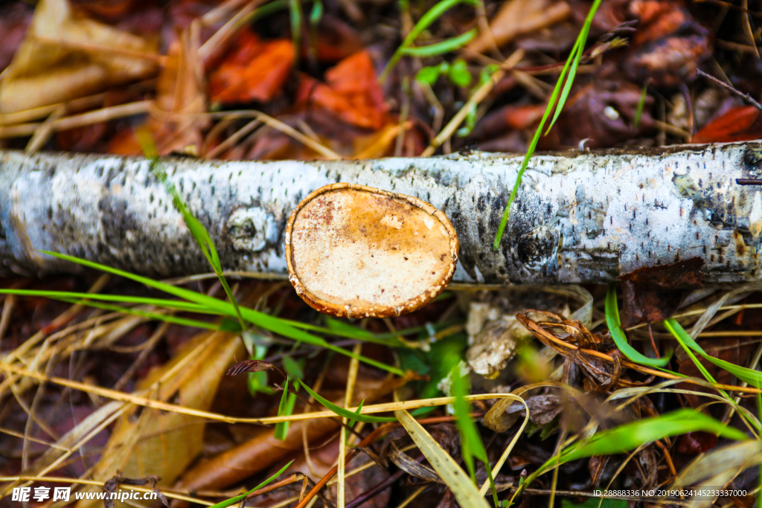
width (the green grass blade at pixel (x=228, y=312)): 0.004 m
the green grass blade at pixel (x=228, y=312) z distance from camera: 0.185 m
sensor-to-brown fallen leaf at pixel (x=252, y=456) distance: 0.186 m
